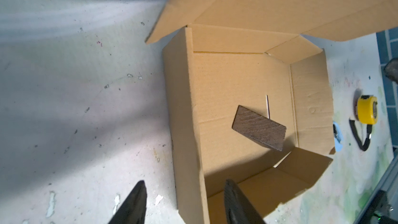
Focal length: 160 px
Along the direction of approach, how far does the thin pale stick at (267,109) lie ahead of the tips in millimetres?
Estimated 130 millimeters.
How far is the dark wooden block at (259,130) laterally from where the fingertips are in millimetres?
Should be 95 millimeters to the right.
Align with the thin pale stick at (267,109): left or right?
The thin pale stick at (267,109)? right.
How much reach is still needed along the approach axis to get level with the dark wooden block at (259,130) in millimetres?
98 millimeters ahead.
